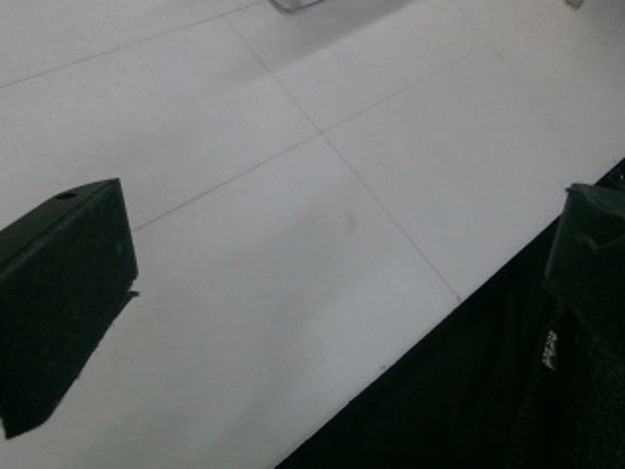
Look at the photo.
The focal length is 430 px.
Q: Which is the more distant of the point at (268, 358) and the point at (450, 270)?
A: point at (450, 270)
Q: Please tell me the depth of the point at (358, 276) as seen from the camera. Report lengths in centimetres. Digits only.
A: 19
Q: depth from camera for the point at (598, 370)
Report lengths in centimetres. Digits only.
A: 22
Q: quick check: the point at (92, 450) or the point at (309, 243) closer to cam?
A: point at (92, 450)
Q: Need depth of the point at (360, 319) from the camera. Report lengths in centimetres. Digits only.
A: 18
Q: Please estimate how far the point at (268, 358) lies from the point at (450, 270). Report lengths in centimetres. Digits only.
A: 10
